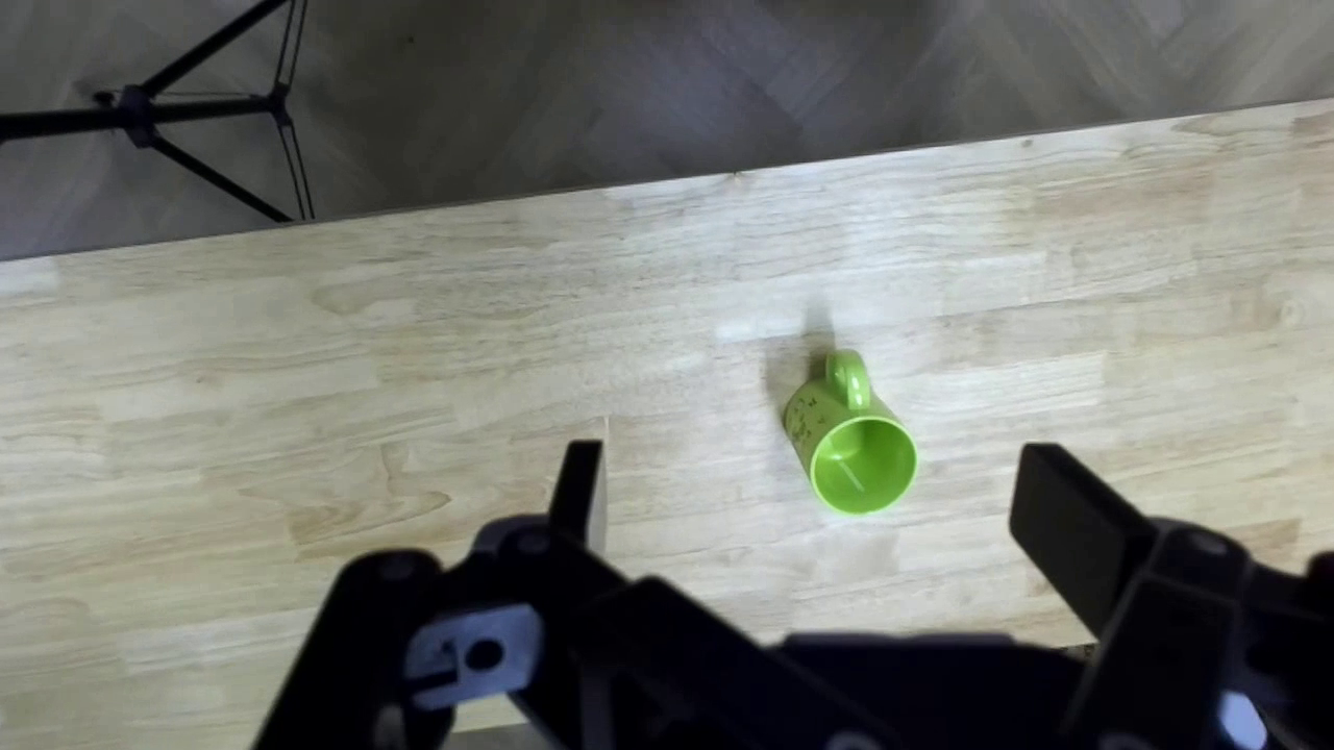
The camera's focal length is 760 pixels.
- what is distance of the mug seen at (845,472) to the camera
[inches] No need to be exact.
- The mug seen at (845,472) is at a depth of 25 inches.
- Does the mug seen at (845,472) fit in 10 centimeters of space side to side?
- Yes.
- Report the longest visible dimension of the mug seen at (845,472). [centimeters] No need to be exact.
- Based on the photo, the length of the mug seen at (845,472) is estimated at 12 centimeters.
